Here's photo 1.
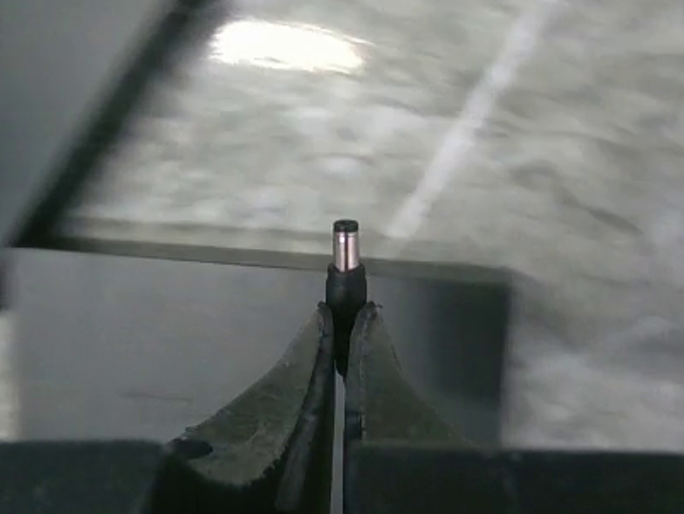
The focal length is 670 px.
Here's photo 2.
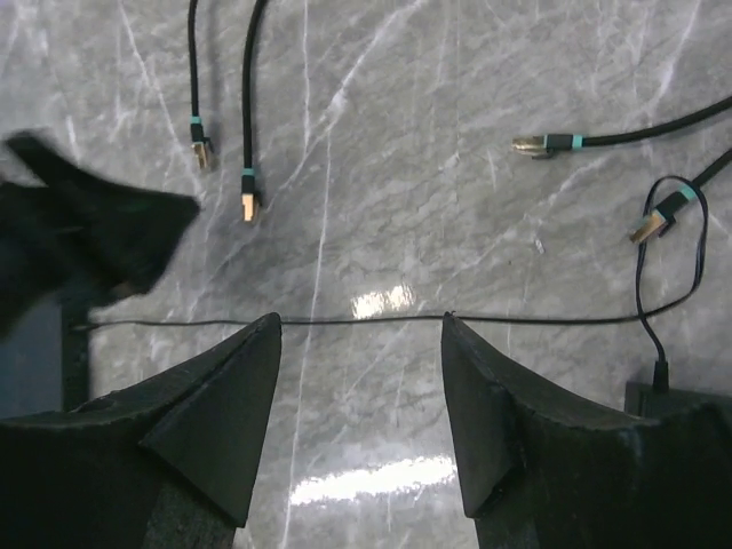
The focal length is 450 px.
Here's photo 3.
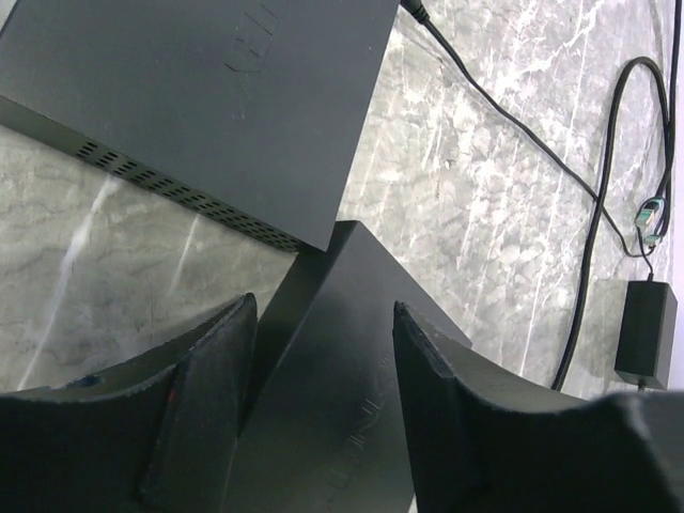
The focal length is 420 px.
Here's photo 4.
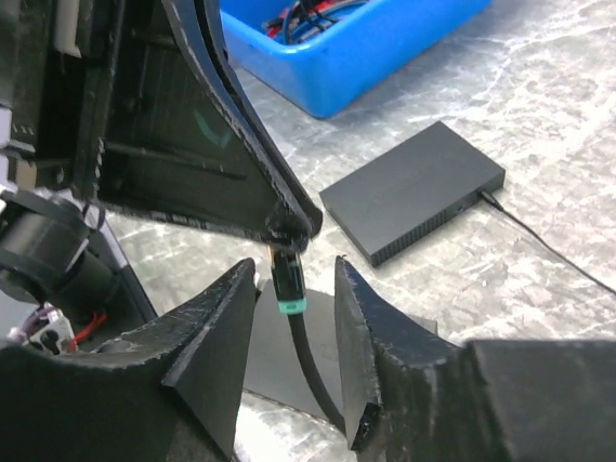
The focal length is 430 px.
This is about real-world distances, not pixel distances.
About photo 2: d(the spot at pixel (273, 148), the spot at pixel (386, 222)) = 4.6 inches
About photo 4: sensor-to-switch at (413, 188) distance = 16.6 inches
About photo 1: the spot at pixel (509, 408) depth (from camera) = 8.6 inches
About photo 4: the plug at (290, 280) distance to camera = 7.0 inches
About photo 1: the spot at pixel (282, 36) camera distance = 8.4 inches
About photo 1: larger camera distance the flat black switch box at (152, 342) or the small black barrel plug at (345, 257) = the flat black switch box
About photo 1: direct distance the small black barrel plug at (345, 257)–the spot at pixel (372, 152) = 3.2 inches
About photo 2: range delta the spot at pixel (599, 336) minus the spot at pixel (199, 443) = 7.6 inches
